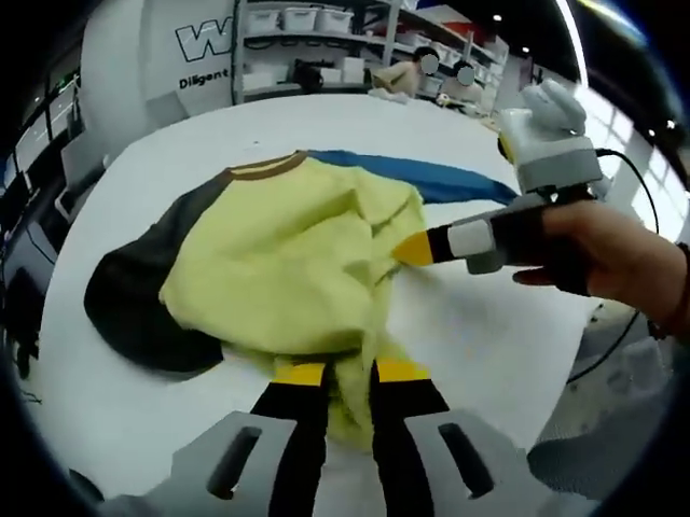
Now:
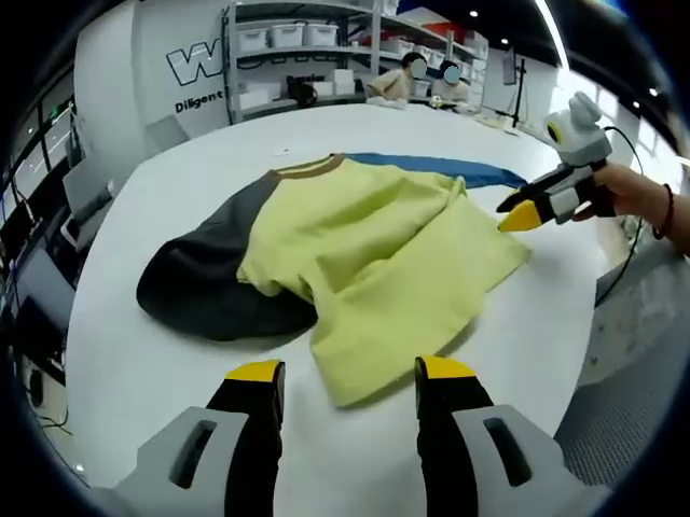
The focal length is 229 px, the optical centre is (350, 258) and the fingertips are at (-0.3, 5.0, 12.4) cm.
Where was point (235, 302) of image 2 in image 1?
[157, 326]
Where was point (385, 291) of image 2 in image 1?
[289, 334]
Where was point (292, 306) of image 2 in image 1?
[202, 340]
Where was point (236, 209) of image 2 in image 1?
[180, 214]
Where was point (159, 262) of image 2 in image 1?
[98, 275]
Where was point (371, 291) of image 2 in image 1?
[276, 333]
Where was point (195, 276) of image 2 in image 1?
[125, 293]
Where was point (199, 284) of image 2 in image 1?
[129, 302]
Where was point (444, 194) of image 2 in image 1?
[392, 210]
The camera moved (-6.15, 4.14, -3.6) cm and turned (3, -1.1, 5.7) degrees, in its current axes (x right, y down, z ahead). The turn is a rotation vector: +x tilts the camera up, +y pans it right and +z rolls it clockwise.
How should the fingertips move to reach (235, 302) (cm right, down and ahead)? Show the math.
In image 1: (157, 326)
Lens distortion: too large to triangulate
Depth ≈ 16.6 cm
Right of the camera ≈ -9.2 cm
Down from the camera ≈ 3.5 cm
Offset = (right, down, depth) - fingertips = (-9.2, 3.5, 16.6) - (-0.3, 5.0, 12.4) = (-8.9, -1.5, 4.2) cm
Between the fingers? no
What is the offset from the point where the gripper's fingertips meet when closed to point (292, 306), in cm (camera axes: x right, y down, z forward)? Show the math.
In image 1: (202, 340)
Lens distortion: too large to triangulate
Depth ≈ 16.8 cm
Right of the camera ≈ -4.4 cm
Down from the camera ≈ 3.7 cm
Offset = (right, down, depth) - fingertips = (-4.4, 3.7, 16.8) - (-0.3, 5.0, 12.4) = (-4.1, -1.3, 4.4) cm
Between the fingers? no
